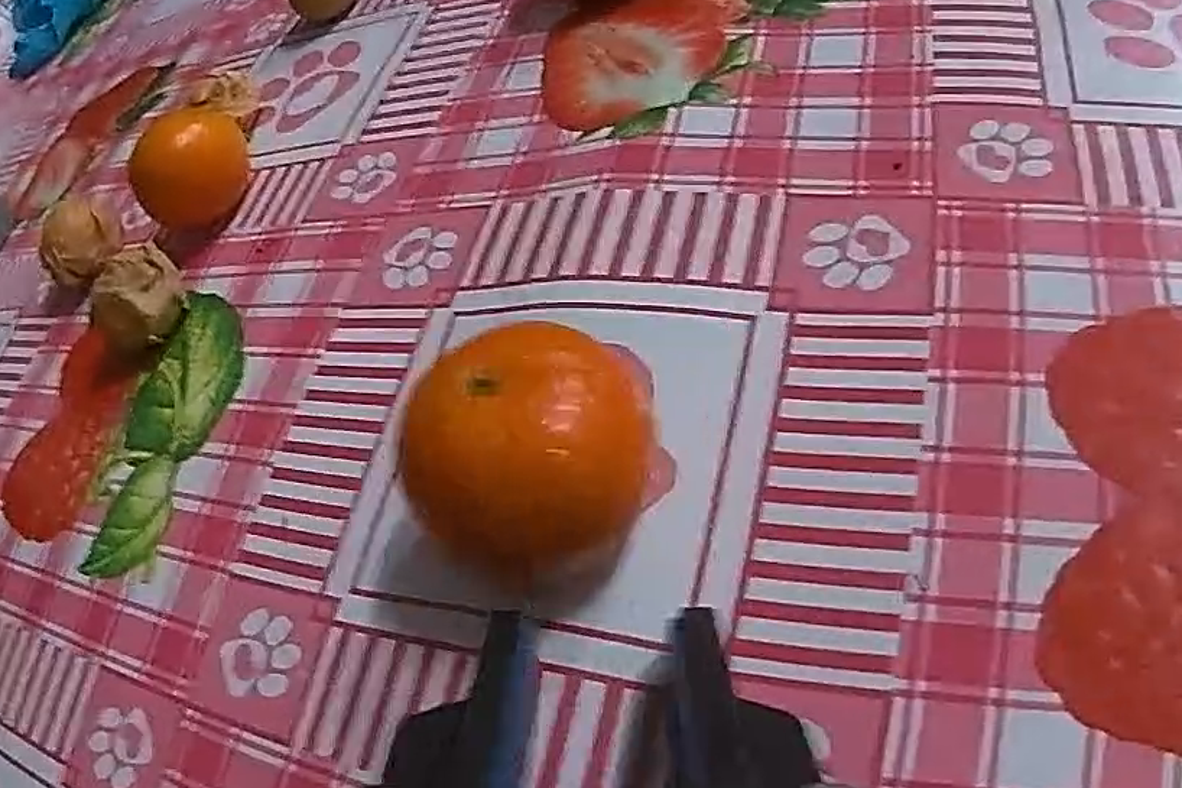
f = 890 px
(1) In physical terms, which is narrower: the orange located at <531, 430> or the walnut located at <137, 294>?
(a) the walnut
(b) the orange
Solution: a
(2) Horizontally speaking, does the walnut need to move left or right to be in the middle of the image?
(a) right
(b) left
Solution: a
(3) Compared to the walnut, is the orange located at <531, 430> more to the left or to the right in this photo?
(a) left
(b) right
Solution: b
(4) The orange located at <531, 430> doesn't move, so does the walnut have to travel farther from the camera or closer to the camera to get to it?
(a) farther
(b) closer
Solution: b
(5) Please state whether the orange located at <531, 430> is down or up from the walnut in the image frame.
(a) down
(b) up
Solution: a
